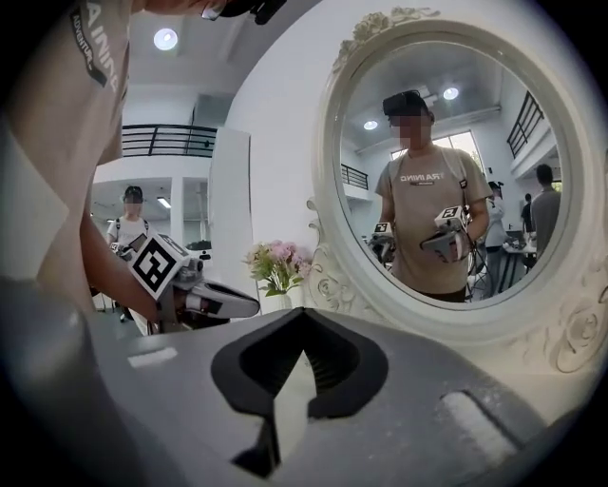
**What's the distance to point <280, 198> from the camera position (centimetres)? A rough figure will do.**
about 57 cm

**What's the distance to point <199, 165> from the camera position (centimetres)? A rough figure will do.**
about 257 cm

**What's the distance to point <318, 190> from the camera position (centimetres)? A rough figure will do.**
about 33 cm

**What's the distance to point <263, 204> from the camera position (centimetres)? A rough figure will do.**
about 74 cm

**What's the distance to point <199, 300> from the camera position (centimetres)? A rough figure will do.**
about 16 cm

